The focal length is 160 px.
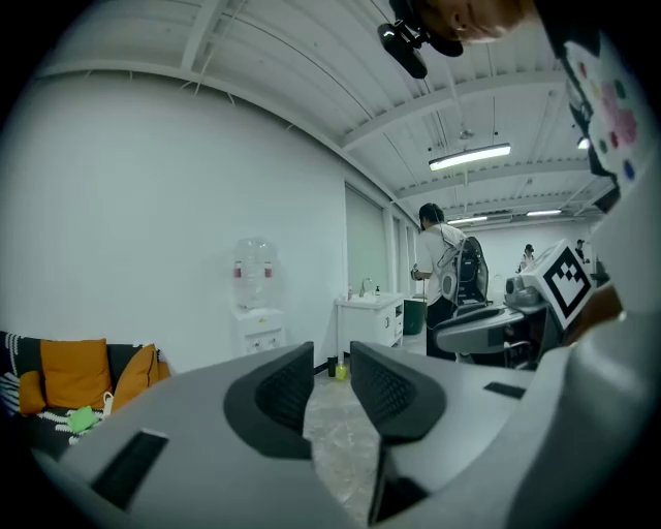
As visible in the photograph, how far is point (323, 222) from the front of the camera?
5.630 ft

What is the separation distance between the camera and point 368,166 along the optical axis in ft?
7.70

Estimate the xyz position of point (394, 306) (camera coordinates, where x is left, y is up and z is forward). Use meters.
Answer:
(-0.809, -0.515, 1.891)

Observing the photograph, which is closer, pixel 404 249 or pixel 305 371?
pixel 305 371

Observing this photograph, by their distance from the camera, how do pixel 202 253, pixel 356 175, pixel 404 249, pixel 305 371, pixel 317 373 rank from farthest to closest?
pixel 404 249
pixel 356 175
pixel 317 373
pixel 202 253
pixel 305 371

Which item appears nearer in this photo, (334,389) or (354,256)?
(334,389)

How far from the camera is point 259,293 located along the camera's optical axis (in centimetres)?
92.8

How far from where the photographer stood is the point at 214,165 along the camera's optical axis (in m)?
0.91

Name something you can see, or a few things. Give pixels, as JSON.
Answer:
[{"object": "person", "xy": [446, 267]}]

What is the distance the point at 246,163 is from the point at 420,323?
11.360ft

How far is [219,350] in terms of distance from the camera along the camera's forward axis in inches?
35.07

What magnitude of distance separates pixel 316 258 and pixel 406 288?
298.1 centimetres

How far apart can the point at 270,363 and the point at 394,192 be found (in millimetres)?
3643

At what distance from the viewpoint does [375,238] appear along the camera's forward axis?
2.95 m

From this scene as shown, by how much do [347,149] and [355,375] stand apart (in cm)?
239.2

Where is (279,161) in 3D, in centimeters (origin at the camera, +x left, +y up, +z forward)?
(50.9, 103.4, 132.5)

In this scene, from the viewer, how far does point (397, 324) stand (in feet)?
6.59

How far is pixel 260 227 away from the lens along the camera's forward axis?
1194 millimetres
